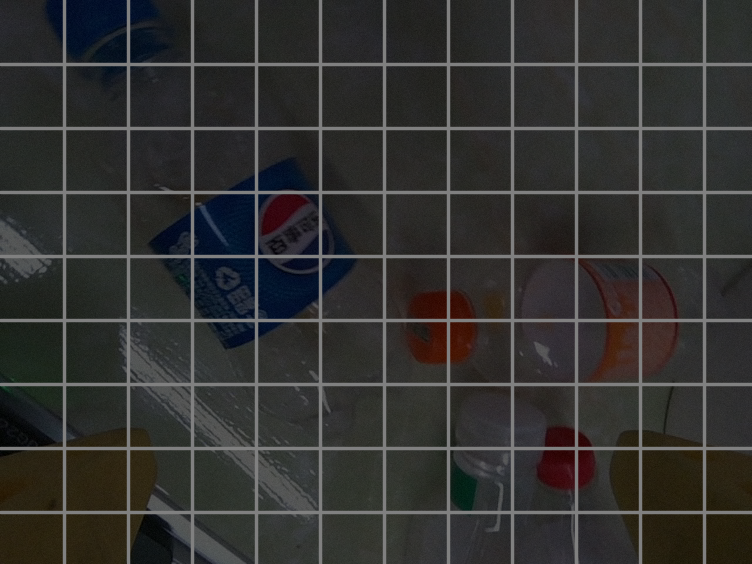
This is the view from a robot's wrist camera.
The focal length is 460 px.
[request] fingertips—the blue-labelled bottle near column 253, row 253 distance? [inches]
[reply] 2.6 inches.
